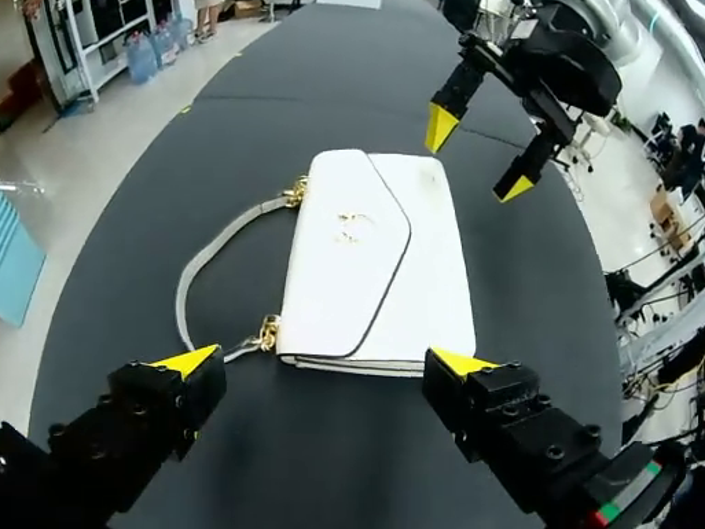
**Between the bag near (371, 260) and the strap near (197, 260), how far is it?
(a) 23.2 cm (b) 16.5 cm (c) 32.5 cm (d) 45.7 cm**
b

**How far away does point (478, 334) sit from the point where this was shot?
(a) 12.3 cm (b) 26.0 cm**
b

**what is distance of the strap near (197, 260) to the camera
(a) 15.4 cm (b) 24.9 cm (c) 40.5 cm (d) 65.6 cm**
b

